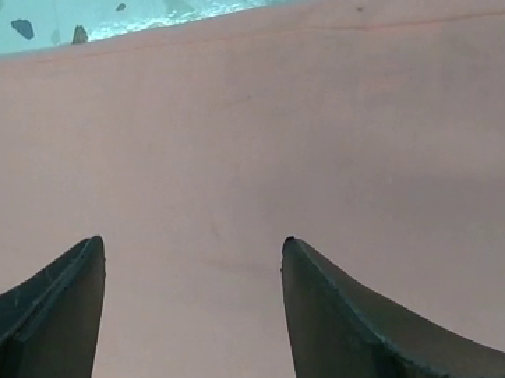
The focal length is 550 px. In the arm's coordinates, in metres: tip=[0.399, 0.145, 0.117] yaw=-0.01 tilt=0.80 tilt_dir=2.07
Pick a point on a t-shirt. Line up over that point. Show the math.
T-shirt: pixel (367, 162)
Going straight down, the gripper lands at: (301, 183)
Error right in the picture: about 0.027 m
Error up in the picture: about 0.011 m
Picture right, in the arm's axes = (cos(yaw), sin(yaw)) = (cos(-0.01), sin(-0.01)) = (1.000, -0.010)
Picture up, in the arm's axes = (-sin(yaw), cos(yaw)) = (0.010, 1.000)
Move = error right * picture right + error up * picture up = 0.027 * (1.000, -0.010) + 0.011 * (0.010, 1.000) = (0.027, 0.011) m
New position = tip + move = (0.399, 0.145) + (0.027, 0.011) = (0.426, 0.156) m
Length of the move = sqrt(0.027^2 + 0.011^2) = 0.029 m
Lined up before moving (within 0.02 m)? 0.029 >= 0.02, so no
